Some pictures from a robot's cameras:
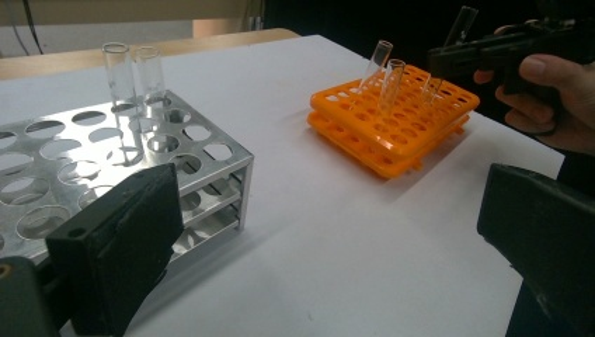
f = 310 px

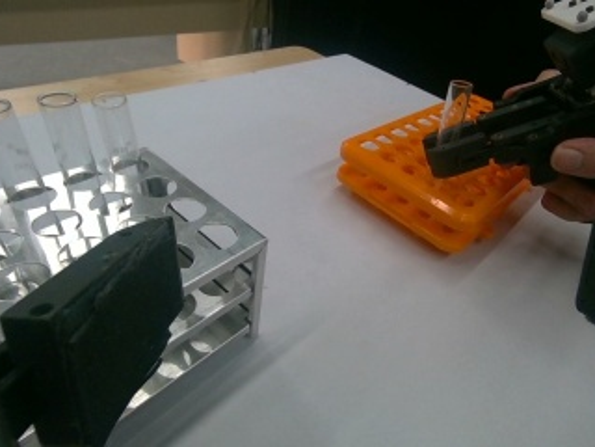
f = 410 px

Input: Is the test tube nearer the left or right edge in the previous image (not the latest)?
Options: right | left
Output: left
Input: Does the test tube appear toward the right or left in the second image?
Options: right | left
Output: left
